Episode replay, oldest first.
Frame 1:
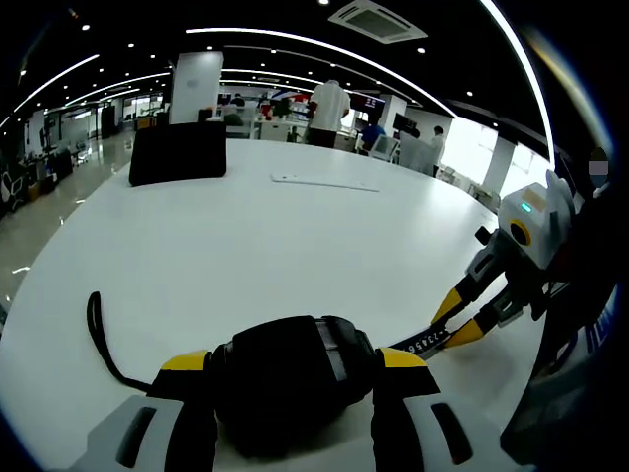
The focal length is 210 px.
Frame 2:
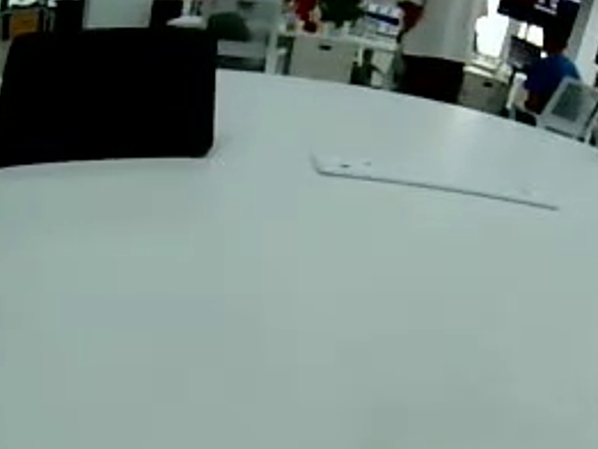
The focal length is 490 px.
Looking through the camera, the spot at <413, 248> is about 0.354 m away.
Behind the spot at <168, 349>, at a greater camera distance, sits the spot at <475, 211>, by 0.227 m.
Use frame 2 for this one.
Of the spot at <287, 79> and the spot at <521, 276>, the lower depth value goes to the spot at <521, 276>.
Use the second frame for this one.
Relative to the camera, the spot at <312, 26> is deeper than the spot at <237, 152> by 2.839 m.
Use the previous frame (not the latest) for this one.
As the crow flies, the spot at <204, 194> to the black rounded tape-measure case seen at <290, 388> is 0.351 m.
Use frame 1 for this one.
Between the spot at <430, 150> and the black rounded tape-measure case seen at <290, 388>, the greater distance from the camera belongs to the spot at <430, 150>.
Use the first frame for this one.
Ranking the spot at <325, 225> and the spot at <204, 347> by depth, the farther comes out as the spot at <325, 225>.
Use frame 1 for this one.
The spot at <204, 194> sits 0.331 m from the camera.
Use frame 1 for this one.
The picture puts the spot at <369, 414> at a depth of 0.111 m.
